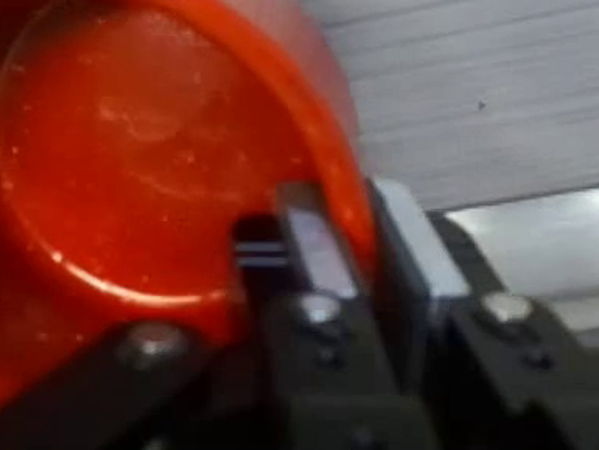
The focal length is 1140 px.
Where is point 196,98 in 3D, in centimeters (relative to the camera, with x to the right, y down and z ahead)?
(-2.0, -2.5, 22.3)

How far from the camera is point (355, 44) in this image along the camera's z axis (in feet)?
0.81

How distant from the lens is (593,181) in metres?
0.26

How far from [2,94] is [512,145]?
11.0 cm

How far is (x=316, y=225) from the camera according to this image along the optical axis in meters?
0.16

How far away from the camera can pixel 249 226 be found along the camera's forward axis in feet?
0.55

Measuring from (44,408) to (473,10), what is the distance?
157 millimetres

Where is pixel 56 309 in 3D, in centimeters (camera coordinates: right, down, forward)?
(-4.9, 1.7, 22.7)

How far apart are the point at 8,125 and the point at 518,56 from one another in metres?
0.11

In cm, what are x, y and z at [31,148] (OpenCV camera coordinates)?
(-5.4, -1.5, 22.5)

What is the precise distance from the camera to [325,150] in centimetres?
15.8

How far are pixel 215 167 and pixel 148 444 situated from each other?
0.378 ft

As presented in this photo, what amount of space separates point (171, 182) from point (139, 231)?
12 mm

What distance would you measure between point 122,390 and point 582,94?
0.16 metres

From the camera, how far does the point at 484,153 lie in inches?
10.06

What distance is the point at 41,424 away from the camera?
0.355 ft

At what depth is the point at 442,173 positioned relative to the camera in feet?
0.85

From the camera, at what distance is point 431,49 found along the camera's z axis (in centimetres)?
24.6

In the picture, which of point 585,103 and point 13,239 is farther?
point 585,103
